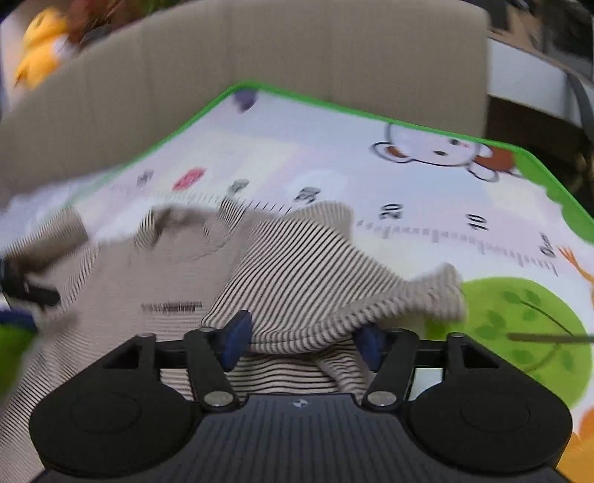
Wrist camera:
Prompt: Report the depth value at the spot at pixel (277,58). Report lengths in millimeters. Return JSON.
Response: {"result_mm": 423}

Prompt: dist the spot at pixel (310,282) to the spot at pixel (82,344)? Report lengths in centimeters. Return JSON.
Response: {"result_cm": 18.5}

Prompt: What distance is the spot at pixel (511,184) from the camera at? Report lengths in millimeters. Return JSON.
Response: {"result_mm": 325}

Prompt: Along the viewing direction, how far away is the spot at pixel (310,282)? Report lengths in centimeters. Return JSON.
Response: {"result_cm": 14.4}

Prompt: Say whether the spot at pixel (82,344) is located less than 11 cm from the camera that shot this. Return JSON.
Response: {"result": false}

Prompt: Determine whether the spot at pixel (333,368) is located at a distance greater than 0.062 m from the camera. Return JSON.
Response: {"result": true}

